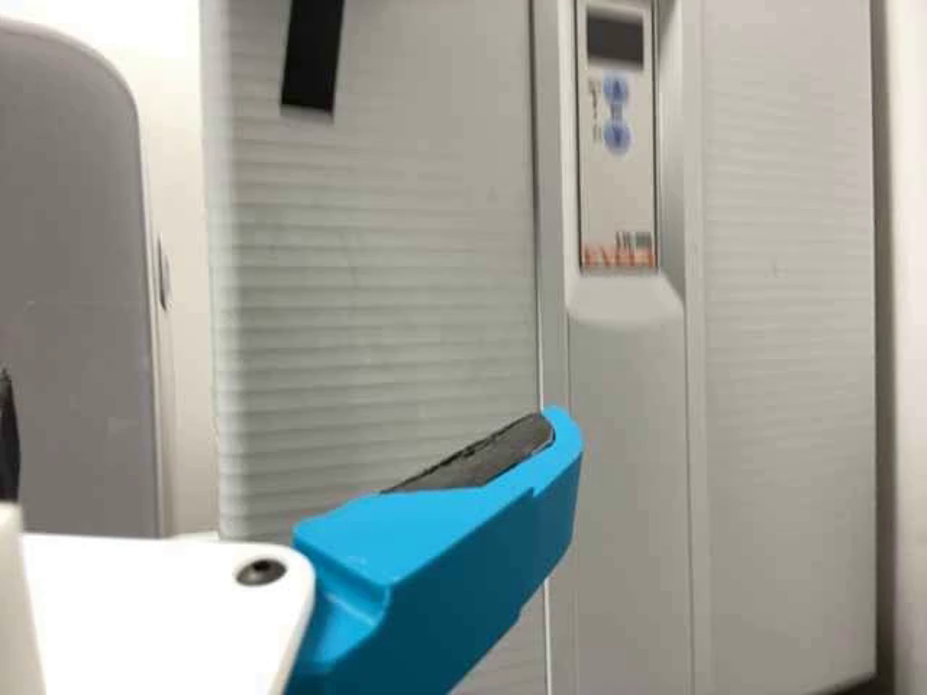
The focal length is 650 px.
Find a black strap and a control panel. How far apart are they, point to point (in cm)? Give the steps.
Black strap: at (312, 60), depth ≈ 22.8 cm
Control panel: at (619, 145), depth ≈ 27.4 cm
Difference in the image plane ≈ 11.9 cm
Depth difference = 27.4 − 22.8 = 4.6 cm
Total distance = √(difference in the image plane² + depth difference²) = √(11.9² + 4.6²) = 12.8 cm
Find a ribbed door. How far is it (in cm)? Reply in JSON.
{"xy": [378, 290], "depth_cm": 23.7}
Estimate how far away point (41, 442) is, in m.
0.268
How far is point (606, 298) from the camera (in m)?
0.270
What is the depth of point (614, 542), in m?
0.273
